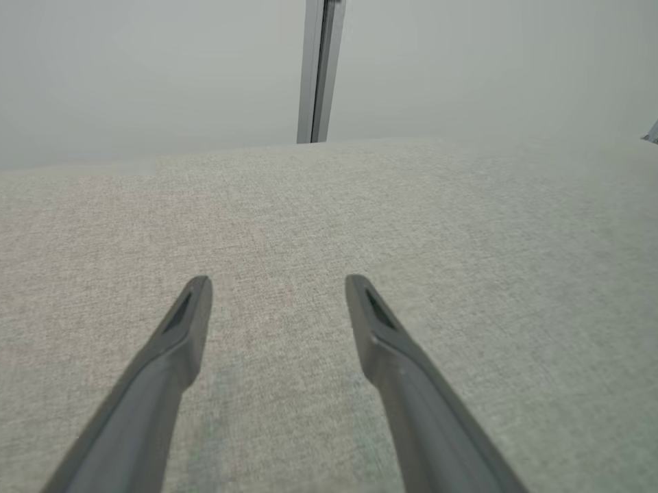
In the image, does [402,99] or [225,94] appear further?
[402,99]

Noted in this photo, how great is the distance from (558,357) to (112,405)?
17.4 centimetres

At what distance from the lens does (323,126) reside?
66.4 cm

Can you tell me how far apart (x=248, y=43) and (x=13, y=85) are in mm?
341

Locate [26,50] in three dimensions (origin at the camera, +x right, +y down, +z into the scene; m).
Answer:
(-0.403, -0.267, 0.401)

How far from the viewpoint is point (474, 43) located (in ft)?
2.22

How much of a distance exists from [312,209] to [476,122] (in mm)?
702

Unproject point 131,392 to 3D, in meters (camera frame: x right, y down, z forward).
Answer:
(-0.040, 0.030, 0.062)

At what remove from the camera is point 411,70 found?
0.66 metres

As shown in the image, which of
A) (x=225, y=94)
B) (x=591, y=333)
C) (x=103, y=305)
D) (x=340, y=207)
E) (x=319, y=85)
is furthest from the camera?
(x=319, y=85)

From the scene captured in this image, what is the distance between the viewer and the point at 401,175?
0.29 metres

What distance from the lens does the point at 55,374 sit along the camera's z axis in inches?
4.51

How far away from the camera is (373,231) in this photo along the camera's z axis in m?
0.21

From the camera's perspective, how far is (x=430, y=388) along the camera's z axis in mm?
68

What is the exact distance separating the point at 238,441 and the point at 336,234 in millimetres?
128

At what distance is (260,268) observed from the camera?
175 mm

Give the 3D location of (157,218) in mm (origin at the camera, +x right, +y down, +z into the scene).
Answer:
(-108, -18, 203)

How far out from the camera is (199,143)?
57.0cm

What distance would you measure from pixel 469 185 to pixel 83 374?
280 millimetres

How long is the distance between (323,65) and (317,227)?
0.49 m

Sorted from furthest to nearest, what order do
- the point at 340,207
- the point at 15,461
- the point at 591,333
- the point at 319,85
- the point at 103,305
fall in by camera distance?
the point at 319,85
the point at 340,207
the point at 591,333
the point at 103,305
the point at 15,461

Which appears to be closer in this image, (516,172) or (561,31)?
(516,172)
